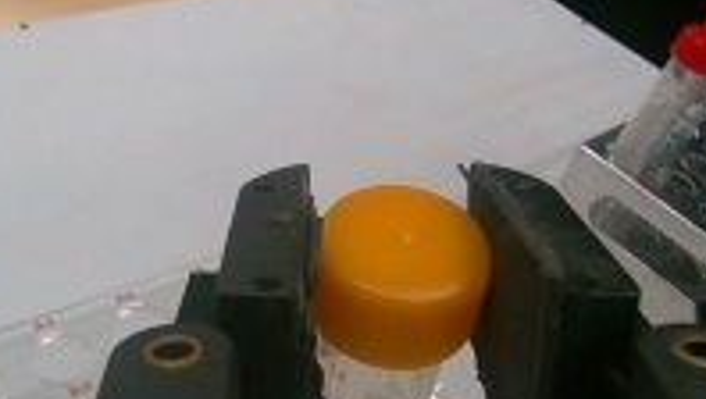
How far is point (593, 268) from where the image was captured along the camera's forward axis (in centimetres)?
8.2

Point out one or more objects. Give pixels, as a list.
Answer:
- clear tube [404, 272]

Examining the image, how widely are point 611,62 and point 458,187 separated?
224 millimetres

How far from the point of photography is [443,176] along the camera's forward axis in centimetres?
42.2

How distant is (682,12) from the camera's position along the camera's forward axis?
3.482ft

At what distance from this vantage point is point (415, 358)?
9.8 cm

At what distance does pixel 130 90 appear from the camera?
412 millimetres

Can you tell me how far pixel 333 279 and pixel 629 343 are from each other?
3.5cm

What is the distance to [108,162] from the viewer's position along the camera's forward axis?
1.196ft

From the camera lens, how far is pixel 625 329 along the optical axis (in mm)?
80

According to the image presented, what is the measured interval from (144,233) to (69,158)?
0.06 m

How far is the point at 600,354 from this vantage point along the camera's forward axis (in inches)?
3.19

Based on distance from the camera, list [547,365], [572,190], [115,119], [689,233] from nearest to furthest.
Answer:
1. [547,365]
2. [689,233]
3. [572,190]
4. [115,119]

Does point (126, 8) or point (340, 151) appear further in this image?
point (126, 8)

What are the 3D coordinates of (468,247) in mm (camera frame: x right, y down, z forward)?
(15, 6, 102)

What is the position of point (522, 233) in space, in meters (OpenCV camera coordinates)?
(0.020, 0.004, 0.092)

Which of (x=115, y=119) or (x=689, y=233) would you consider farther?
(x=115, y=119)

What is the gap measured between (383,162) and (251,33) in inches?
5.22
